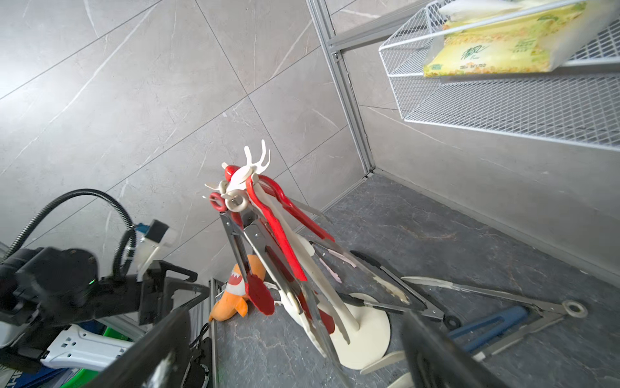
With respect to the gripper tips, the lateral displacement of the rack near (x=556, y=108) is twenty-nine centimetres to the right.
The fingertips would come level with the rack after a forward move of twenty centimetres.
